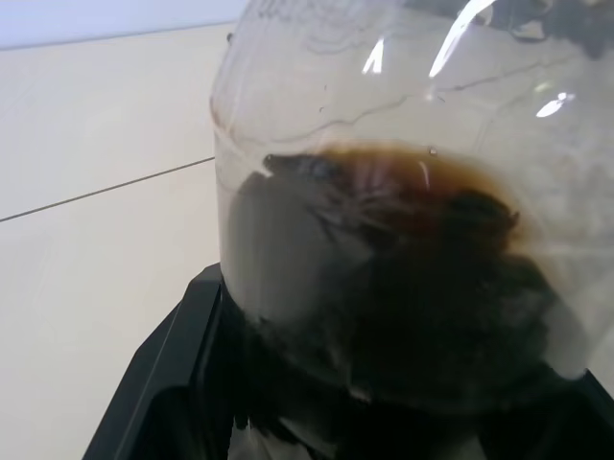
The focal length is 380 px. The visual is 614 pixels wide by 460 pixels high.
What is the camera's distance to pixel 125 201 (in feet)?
0.658

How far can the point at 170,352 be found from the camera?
0.204 ft

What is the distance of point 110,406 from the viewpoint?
5.9 centimetres

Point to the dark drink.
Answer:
(403,288)

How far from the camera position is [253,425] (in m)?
0.072

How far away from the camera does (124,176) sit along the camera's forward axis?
219mm

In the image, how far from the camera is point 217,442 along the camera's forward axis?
0.065 meters

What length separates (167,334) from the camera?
0.065 meters

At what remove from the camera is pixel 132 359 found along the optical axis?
0.205 feet

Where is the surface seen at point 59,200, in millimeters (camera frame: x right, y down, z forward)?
(-134, -17, 203)
